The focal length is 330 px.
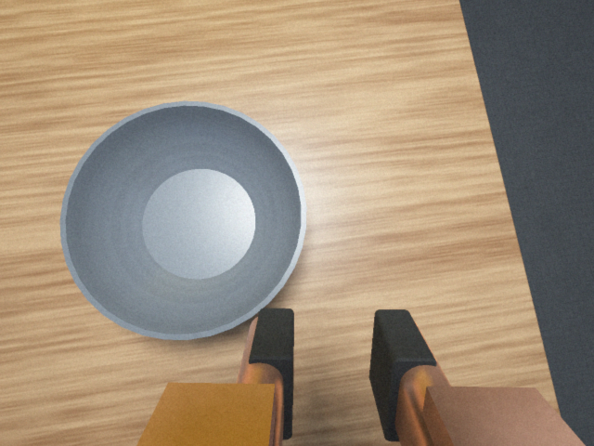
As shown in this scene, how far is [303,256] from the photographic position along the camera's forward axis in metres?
0.219

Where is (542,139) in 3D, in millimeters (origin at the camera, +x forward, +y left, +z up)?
(1099, -819, 277)

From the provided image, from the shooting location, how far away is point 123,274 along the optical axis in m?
0.196

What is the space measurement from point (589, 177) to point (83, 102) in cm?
140.6

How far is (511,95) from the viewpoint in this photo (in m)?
1.120

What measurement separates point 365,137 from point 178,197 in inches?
5.32

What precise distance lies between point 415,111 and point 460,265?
0.373ft

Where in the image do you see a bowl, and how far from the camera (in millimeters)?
(183, 220), 215 millimeters

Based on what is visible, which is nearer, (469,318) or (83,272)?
(83,272)

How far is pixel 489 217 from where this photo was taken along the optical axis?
22.9cm

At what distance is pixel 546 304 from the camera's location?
101.0cm

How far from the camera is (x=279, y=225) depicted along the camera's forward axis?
204 mm

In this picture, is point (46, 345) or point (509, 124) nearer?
point (46, 345)

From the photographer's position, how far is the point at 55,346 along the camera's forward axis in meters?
0.202

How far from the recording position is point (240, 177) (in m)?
0.219

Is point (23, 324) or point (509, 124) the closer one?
point (23, 324)

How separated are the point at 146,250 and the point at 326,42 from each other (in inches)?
7.69

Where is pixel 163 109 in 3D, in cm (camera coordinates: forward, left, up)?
(19.4, 7.9, 6.7)
